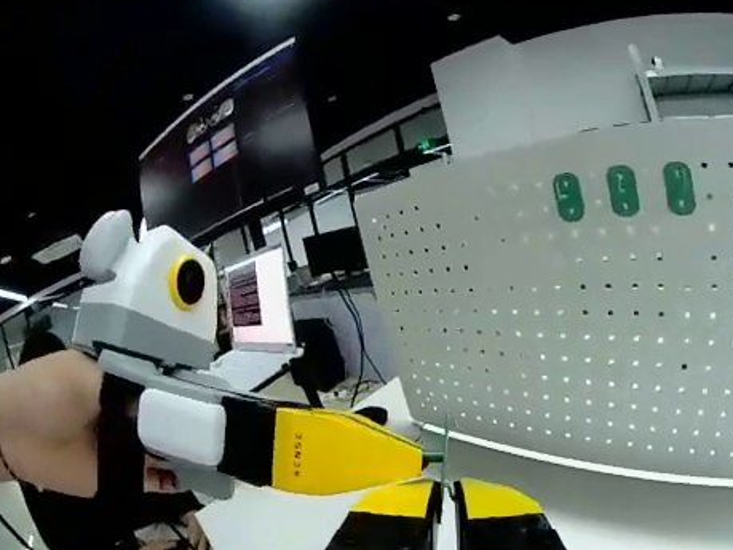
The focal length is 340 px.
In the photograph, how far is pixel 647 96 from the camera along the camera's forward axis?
49.71 inches

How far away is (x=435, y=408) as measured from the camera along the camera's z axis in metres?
0.468

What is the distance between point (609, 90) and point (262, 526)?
10.034ft

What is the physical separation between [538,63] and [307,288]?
2.887m

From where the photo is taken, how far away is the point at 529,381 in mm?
333

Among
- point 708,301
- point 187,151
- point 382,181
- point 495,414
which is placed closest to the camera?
point 708,301

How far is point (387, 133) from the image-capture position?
13.523ft

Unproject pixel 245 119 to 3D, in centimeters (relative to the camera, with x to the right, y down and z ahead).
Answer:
(-26.9, -32.9, 62.8)

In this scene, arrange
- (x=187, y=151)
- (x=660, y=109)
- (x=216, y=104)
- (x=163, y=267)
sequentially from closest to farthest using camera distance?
(x=163, y=267) → (x=216, y=104) → (x=187, y=151) → (x=660, y=109)

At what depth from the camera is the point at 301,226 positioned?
17.849 ft

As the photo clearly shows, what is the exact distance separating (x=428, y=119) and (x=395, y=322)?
147.85 inches

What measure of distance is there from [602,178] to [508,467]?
14.11 inches

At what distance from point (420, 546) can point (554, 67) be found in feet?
10.104

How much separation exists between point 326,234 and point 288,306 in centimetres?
231.7

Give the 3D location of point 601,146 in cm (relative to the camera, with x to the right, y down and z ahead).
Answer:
(18.9, -11.9, 22.1)

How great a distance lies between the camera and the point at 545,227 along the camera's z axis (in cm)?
28.2

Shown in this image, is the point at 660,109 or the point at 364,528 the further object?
the point at 660,109

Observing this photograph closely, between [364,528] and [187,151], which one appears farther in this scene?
[187,151]

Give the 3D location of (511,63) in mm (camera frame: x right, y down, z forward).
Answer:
(1110, -1899, 2321)

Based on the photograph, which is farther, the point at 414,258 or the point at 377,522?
the point at 414,258

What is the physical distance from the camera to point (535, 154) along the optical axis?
27.0 centimetres

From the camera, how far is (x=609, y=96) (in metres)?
1.855

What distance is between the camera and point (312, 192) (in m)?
0.599
